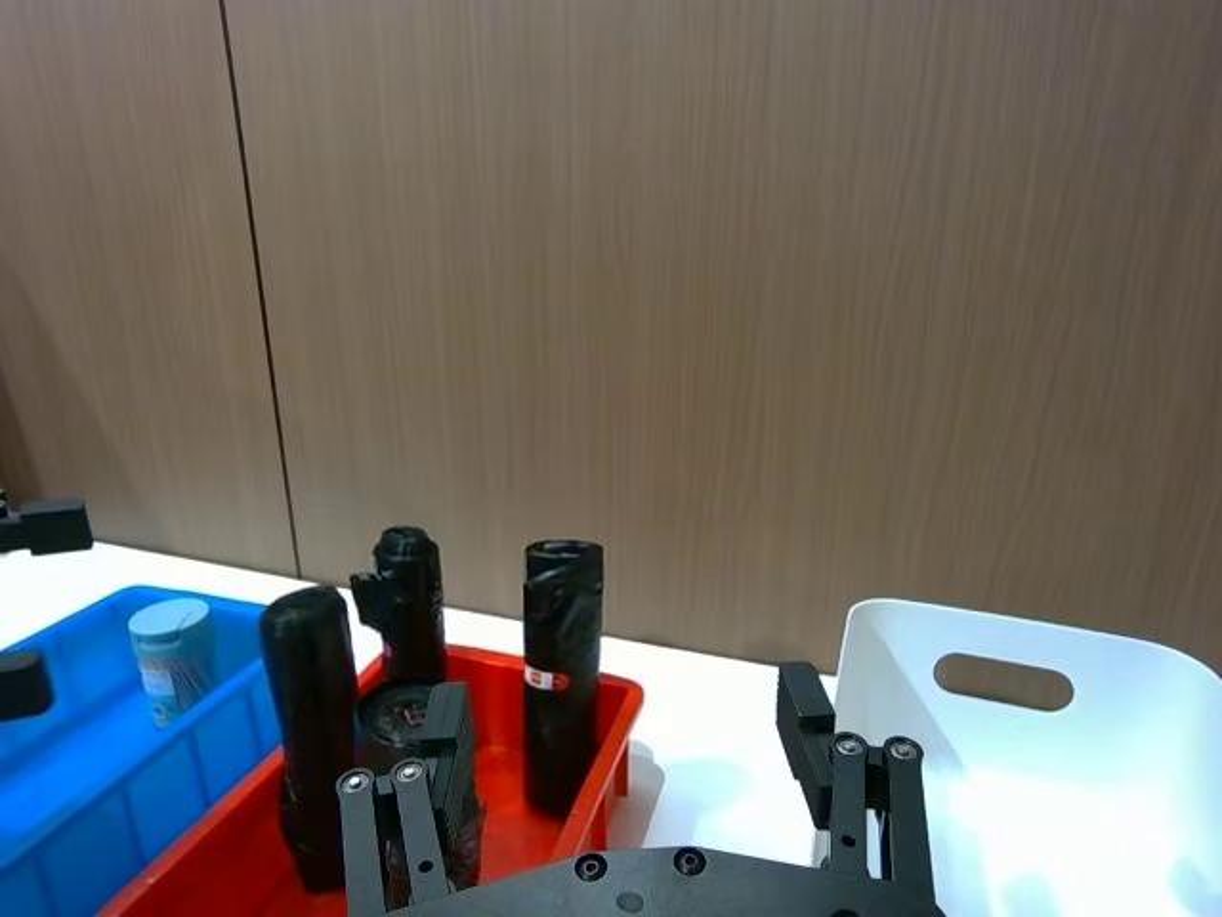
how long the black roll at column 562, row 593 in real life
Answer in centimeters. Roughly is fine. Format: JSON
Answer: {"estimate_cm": 16}
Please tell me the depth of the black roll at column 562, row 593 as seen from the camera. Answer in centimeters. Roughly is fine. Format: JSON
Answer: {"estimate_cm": 42}
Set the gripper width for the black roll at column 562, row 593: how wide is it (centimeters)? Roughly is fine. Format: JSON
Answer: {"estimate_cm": 4}
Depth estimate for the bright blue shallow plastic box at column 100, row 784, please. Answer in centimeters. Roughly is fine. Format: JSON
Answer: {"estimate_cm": 38}
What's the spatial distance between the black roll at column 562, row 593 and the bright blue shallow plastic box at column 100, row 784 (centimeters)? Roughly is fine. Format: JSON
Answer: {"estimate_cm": 25}
